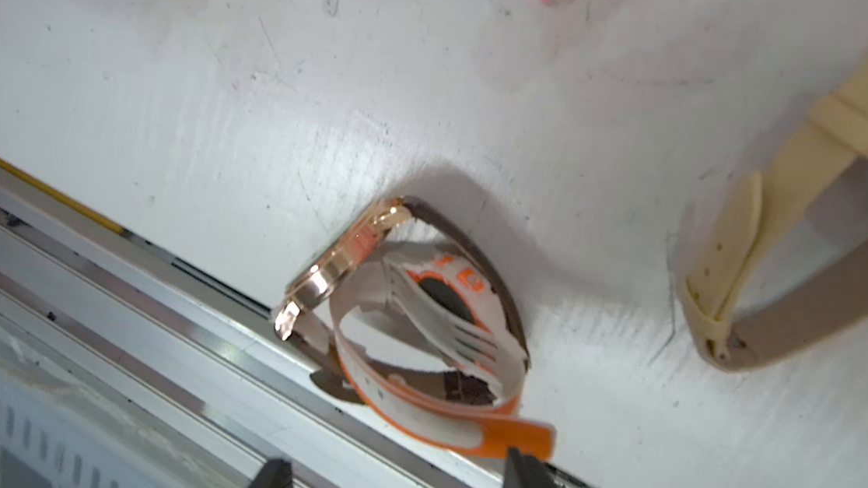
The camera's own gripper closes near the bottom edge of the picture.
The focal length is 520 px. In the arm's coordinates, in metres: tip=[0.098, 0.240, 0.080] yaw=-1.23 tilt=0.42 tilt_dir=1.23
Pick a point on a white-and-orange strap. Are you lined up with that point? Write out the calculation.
White-and-orange strap: pixel (412, 321)
Spot straight below the gripper: (472, 350)
Offset right in the picture ≈ -0.019 m
Offset up in the picture ≈ 0.004 m
Picture right, in the arm's axes = (cos(yaw), sin(yaw)) = (cos(-1.23), sin(-1.23)) = (0.334, -0.942)
Picture up, in the arm's axes = (-sin(yaw), cos(yaw)) = (0.942, 0.334)
Move = offset right × picture right + offset up × picture up = -0.019 × (0.334, -0.942) + 0.004 × (0.942, 0.334) = (-0.003, 0.019) m
New position = tip + move = (0.098, 0.240) + (-0.003, 0.019) = (0.095, 0.259) m
Length of the move = √((-0.003)² + 0.019²) = 0.019 m
Lined up (within 0.02 m)? 0.019 < 0.02, so yes
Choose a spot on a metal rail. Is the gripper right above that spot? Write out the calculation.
Metal rail: pixel (87, 247)
Spot straight below the gripper: (472, 350)
Offset right in the picture ≈ -0.167 m
Offset up in the picture ≈ 0.002 m
Picture right, in the arm's axes = (cos(yaw), sin(yaw)) = (cos(-1.23), sin(-1.23)) = (0.334, -0.942)
Picture up, in the arm's axes = (-sin(yaw), cos(yaw)) = (0.942, 0.334)
Move = offset right × picture right + offset up × picture up = -0.167 × (0.334, -0.942) + 0.002 × (0.942, 0.334) = (-0.054, 0.158) m
New position = tip + move = (0.098, 0.240) + (-0.054, 0.158) = (0.044, 0.398) m
Length of the move = √((-0.054)² + 0.158²) = 0.167 m
Lined up (within 0.02 m)? 0.167 ≥ 0.02, so no
